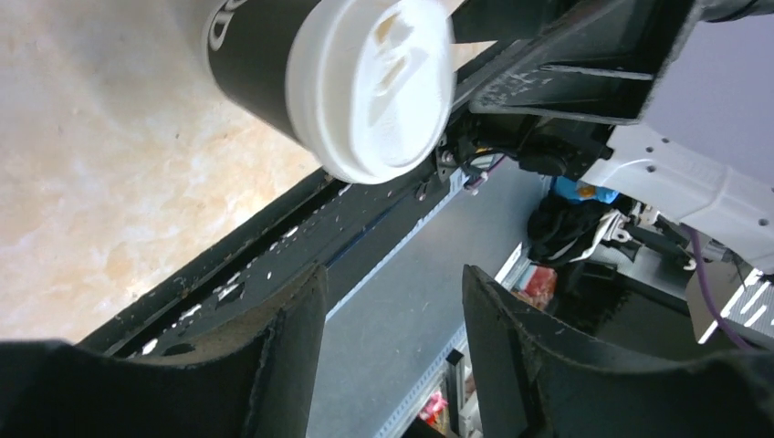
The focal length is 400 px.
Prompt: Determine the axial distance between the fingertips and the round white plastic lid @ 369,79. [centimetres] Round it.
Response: 6 centimetres

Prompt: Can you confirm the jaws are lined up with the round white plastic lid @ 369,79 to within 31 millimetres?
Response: no

